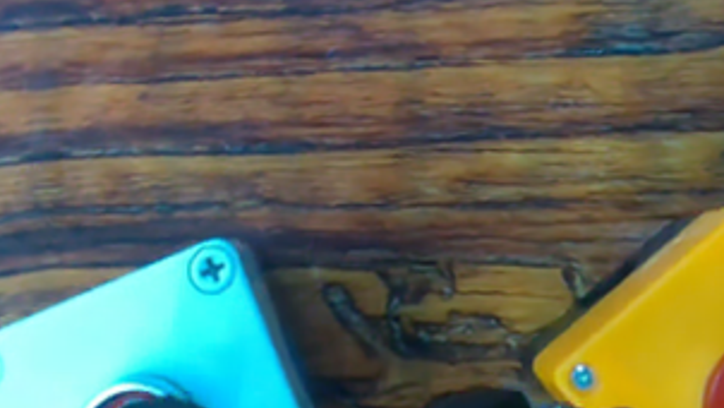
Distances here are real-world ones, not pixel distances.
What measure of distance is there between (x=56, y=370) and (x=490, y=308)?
0.15 metres

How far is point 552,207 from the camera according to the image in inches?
14.80

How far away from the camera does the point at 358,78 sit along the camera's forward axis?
0.37 metres

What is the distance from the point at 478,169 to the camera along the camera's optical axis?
0.38 metres

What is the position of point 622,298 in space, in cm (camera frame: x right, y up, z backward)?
(7.5, -2.7, -32.0)

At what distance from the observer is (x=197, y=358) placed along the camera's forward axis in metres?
0.29

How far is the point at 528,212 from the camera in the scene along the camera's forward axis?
37.6 cm

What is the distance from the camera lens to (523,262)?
377mm

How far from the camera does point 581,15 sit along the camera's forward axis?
0.37 meters

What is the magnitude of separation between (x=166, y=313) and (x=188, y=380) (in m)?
0.02

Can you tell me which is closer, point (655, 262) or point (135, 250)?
point (655, 262)

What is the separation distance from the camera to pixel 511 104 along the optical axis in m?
0.37

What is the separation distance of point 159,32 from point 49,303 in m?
0.10

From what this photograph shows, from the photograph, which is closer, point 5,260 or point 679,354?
point 679,354

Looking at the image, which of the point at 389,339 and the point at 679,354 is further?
the point at 389,339

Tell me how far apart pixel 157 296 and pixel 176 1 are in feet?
0.40

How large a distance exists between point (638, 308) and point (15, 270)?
0.21 m

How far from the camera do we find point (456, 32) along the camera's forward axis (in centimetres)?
37.3

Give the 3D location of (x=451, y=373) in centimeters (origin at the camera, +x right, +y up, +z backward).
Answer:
(3.1, -5.7, -37.8)

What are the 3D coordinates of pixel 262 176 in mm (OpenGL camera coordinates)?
(-34, 10, -375)

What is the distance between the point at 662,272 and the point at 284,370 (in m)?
0.11
